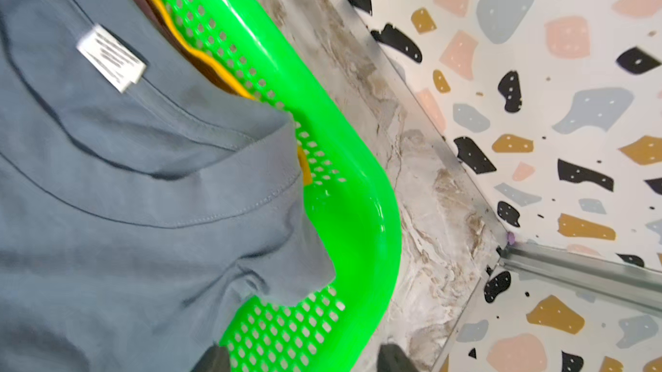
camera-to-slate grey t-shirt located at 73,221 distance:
15.5 centimetres
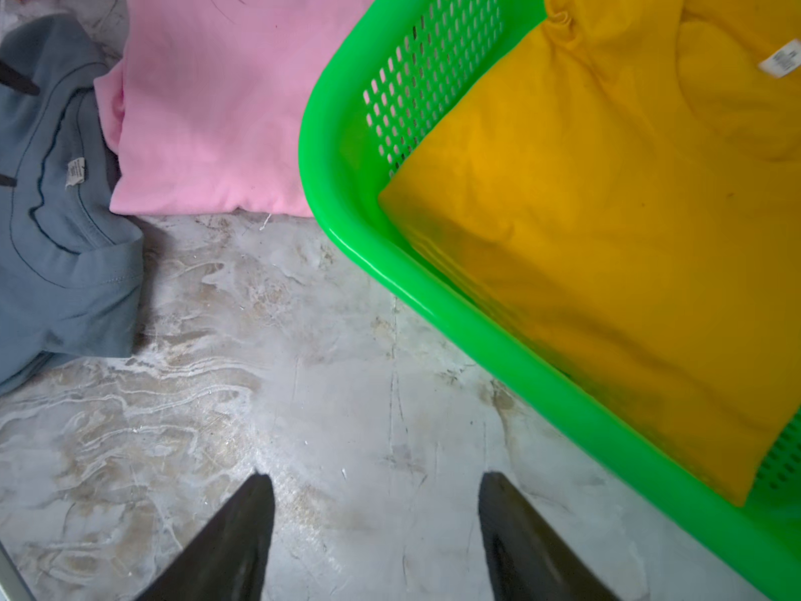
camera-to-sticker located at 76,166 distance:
27.8 centimetres
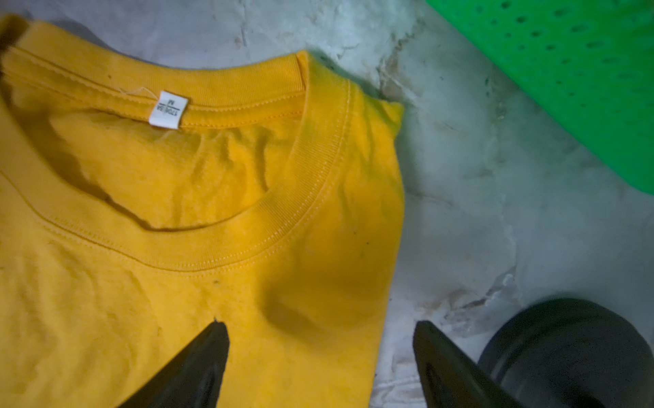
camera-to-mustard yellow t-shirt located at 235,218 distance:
10.9 centimetres
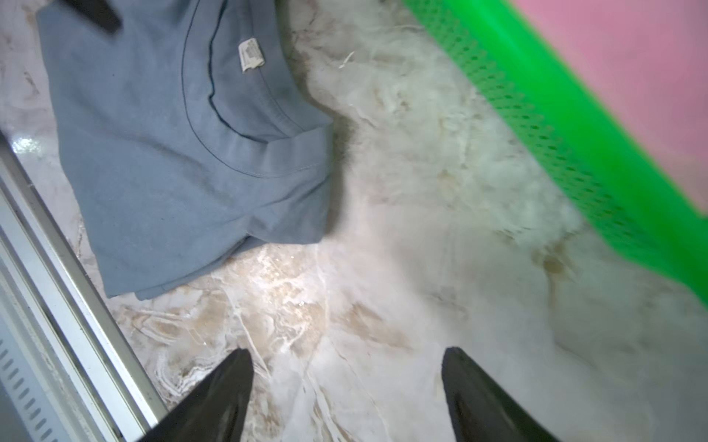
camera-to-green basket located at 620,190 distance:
9.4 centimetres
